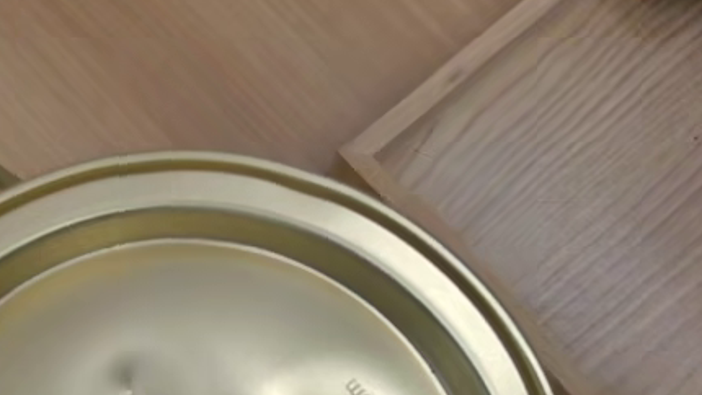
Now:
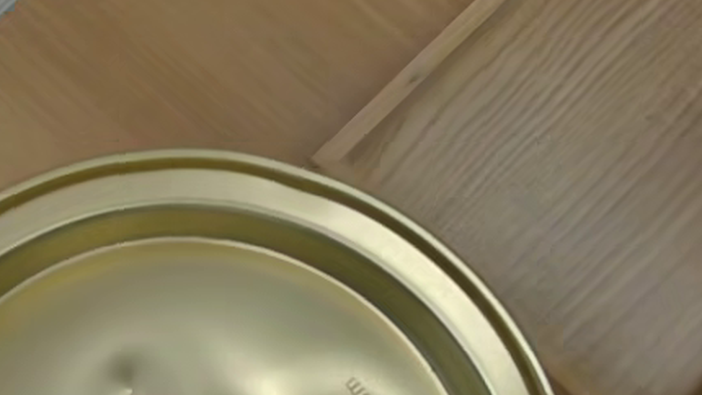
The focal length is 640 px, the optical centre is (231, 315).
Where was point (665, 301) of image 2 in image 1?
[701, 334]
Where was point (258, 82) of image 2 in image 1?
[286, 67]
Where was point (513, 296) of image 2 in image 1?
[542, 316]
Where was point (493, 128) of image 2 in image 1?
[533, 136]
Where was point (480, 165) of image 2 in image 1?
[517, 175]
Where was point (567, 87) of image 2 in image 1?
[614, 99]
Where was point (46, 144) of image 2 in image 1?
[54, 115]
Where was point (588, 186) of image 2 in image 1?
[629, 206]
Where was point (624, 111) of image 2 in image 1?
[672, 130]
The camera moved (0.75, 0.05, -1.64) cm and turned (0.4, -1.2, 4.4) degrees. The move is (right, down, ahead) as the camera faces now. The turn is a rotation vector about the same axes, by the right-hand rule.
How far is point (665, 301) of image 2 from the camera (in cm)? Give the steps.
In image 1: (701, 334)
Lens distortion: too large to triangulate
Estimated depth ≈ 22.2 cm
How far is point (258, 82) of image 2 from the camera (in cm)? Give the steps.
In image 1: (286, 67)
Lens distortion: small
Without the rotation = (286, 67) rotated by (-0.4, 1.2, -4.4) degrees = (280, 68)
Shift in x = 280 − 258 = 22 px
Pixels from centre = 280 − 231 = 49 px
Depth = (focal length × move right − pixels from centre × move ahead) / shift = (640 × 0.75 − 49 × (-1.64)) / 22 = (480 − (-80.36)) / 22 = 560.36 / 22 = 25.5 cm
